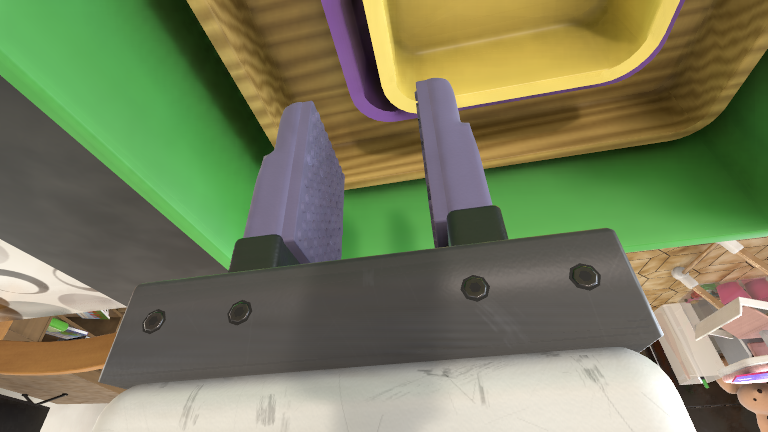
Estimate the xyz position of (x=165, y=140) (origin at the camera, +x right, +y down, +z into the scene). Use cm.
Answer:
(-11.4, -4.0, 19.2)

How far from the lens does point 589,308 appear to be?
5.8cm

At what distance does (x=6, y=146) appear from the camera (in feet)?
0.847

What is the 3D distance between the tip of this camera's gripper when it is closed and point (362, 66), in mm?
122

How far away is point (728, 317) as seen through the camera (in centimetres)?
181.4

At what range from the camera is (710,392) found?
9.109 ft

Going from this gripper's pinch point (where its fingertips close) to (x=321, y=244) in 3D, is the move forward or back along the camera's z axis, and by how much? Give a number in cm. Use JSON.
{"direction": "back", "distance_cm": 2.4}

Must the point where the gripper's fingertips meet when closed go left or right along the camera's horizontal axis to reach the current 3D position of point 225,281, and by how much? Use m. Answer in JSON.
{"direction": "left", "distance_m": 0.029}

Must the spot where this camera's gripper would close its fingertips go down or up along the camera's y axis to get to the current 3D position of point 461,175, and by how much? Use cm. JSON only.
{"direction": "down", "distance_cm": 1.9}

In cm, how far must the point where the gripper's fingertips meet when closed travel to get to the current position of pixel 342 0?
10.3

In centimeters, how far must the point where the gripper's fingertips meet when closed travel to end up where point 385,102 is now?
12.1

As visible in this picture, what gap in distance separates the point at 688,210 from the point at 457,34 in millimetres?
198

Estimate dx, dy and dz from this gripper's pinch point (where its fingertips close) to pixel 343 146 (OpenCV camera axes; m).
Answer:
(-0.032, -0.032, 0.192)

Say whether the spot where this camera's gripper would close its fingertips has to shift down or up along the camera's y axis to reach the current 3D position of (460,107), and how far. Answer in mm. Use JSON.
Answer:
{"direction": "up", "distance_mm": 38}

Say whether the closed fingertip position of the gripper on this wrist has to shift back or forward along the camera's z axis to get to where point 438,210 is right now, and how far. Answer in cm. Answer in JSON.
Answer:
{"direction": "back", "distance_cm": 4.6}

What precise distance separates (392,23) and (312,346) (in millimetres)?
220

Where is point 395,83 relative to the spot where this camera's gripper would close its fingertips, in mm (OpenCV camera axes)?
(10, -47, 80)

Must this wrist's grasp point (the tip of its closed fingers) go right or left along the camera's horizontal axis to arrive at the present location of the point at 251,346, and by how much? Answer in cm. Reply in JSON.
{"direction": "left", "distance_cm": 2.0}

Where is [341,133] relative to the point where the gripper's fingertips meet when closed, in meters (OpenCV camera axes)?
(-0.033, -0.042, 0.186)

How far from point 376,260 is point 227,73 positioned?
25.1 cm
